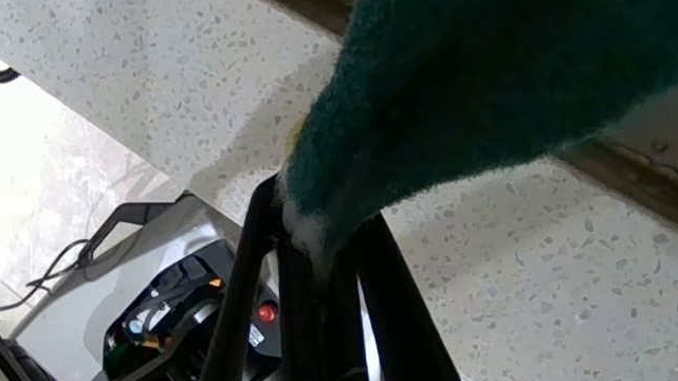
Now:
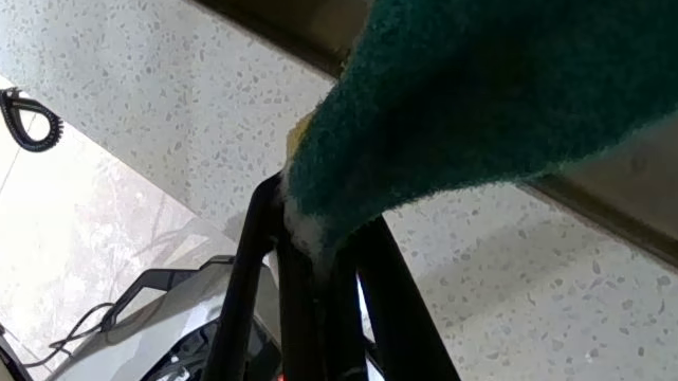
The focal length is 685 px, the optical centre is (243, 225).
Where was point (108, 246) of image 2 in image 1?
[82, 178]
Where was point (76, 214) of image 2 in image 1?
[47, 147]
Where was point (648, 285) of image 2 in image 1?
[644, 243]
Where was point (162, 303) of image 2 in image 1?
[139, 237]
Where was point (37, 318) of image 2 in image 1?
[14, 253]
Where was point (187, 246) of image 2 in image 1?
[161, 177]
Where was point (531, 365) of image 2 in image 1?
[517, 328]
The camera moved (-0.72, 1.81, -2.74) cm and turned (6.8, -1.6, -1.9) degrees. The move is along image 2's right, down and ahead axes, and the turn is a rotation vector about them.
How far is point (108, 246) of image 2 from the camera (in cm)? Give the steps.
In image 1: (82, 178)
Lens distortion: small
With the camera's turn undone = (82, 178) rotated by (-6.8, 1.6, 1.9) degrees = (103, 254)
Disparity in y = 254 − 246 = 8 px, too small to triangulate
Depth by eye ≈ 144.6 cm
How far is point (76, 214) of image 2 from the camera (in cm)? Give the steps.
In image 1: (47, 147)
Lens distortion: small
With the camera's turn undone = (47, 147) rotated by (-6.8, 1.6, 1.9) degrees = (70, 223)
Disparity in y = 223 − 214 = 9 px, too small to triangulate
Depth by eye ≈ 149.4 cm
